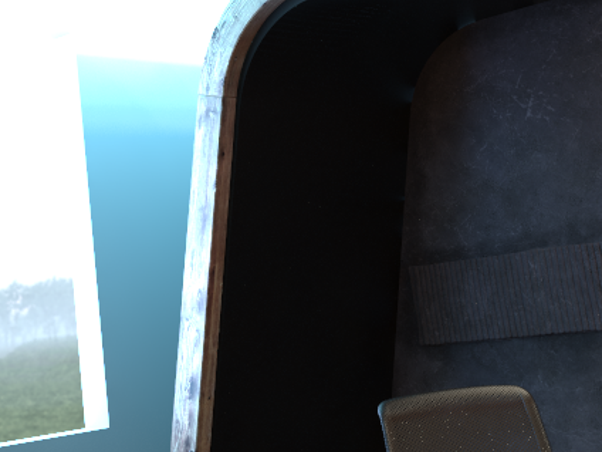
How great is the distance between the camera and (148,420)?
7288mm

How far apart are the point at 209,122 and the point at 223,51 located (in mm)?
374

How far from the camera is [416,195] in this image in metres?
7.63

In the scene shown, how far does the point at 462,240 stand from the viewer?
24.4 feet

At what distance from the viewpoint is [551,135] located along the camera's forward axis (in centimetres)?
706

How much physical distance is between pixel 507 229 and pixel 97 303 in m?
2.33

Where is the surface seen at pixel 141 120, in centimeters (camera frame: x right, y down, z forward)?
(-97, -63, 755)

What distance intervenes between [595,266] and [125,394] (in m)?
2.64

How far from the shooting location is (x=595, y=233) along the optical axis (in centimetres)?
693

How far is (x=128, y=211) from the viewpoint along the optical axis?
7368mm

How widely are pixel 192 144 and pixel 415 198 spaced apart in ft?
4.63

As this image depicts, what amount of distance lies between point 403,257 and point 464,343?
605 millimetres

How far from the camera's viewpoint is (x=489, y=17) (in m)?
7.26

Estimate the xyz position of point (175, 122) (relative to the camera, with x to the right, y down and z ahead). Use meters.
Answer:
(-0.78, -0.63, 7.78)

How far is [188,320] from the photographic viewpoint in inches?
258

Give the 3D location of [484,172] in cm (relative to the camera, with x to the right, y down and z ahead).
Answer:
(104, -32, 733)

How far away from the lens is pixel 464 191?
292 inches
